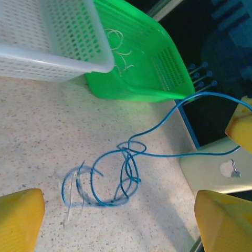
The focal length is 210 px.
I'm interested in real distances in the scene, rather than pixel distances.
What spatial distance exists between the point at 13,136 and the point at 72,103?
0.131 meters

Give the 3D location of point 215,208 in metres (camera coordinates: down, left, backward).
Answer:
(0.031, -0.033, -0.078)

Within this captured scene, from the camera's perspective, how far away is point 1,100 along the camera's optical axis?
28.6cm

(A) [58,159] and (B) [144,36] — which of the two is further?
(B) [144,36]

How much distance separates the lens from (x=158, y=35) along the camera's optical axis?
642mm

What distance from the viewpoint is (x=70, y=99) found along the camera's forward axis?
0.384m

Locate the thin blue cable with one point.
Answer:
(129,158)

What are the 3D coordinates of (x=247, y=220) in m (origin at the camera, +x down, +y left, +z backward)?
(0.032, -0.041, -0.071)

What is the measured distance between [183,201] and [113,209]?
0.240m

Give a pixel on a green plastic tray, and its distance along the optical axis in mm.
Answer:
[158,63], 684 mm

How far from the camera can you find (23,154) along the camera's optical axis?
280 mm

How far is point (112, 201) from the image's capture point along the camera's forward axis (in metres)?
0.361

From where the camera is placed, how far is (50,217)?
27.2cm

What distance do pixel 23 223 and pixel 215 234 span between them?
7.2 centimetres

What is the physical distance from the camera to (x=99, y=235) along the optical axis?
1.037 feet

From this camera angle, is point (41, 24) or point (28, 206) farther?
point (41, 24)

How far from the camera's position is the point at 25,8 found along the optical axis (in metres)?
0.382

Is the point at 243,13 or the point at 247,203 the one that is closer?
the point at 247,203

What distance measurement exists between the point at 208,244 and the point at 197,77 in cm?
72.7
